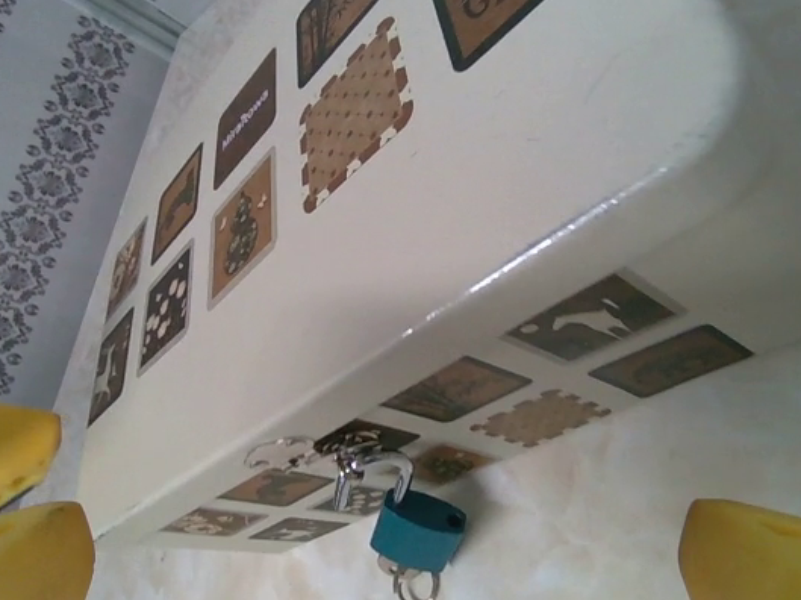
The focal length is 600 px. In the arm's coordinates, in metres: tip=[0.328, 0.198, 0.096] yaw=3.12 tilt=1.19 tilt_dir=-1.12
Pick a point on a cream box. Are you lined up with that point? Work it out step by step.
Cream box: pixel (504, 164)
Where the gripper would land if it went straight down: (652, 568)
Error right in the picture ≈ 0.031 m (measured parallel to the ground, though from here the point appears left of the landing spot)
Error up in the picture ≈ 0.056 m
Picture right, in the arm's axes = (cos(yaw), sin(yaw)) = (cos(3.12), sin(3.12)) = (-1.000, 0.022)
Picture up, in the arm's axes = (-sin(yaw), cos(yaw)) = (-0.022, -1.000)
Move = error right × picture right + error up × picture up = 0.031 × (-1.000, 0.022) + 0.056 × (-0.022, -1.000) = (-0.032, -0.055) m
Target = tip + move = (0.328, 0.198) + (-0.032, -0.055) = (0.296, 0.143) m
Length of the move = √((-0.032)² + (-0.055)²) = 0.064 m
Lined up (within 0.02 m)? 0.064 ≥ 0.02, so no
